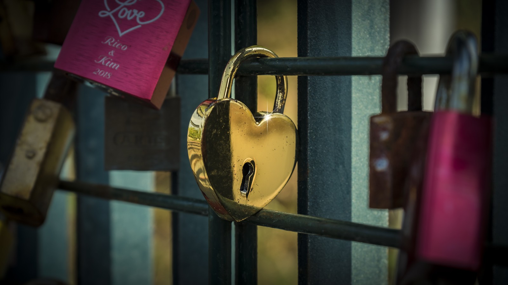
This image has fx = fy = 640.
> Report the point-to-point distance between the silver shackle loop at <460, 74> and the horizontal metal bar at <256, 219>. Use centimetres. Round it.
approximately 11 centimetres
> Let me check the distance from the pink engraved padlock at <457, 167> to the brass padlock at <242, 147>. Use centimetres. Round it.
approximately 9 centimetres
> What's the depth of the rusty padlock at <393, 133> in this frame in centimetres? Round it.
approximately 21 centimetres
